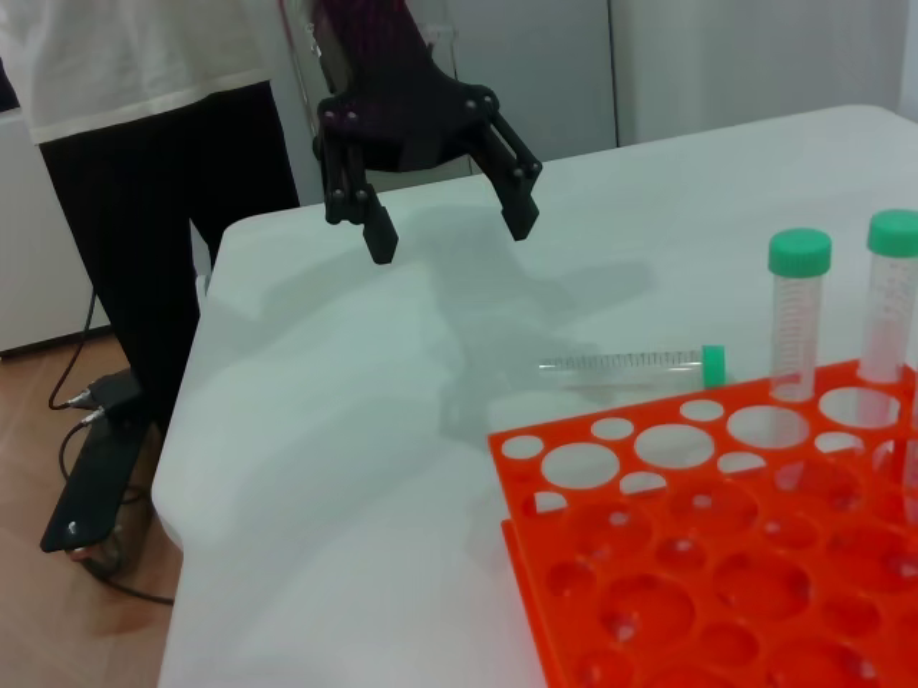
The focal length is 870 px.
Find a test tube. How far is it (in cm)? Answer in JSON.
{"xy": [798, 251], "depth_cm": 30.1}
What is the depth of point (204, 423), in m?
0.50
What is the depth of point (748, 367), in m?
0.48
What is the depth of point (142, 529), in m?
1.71
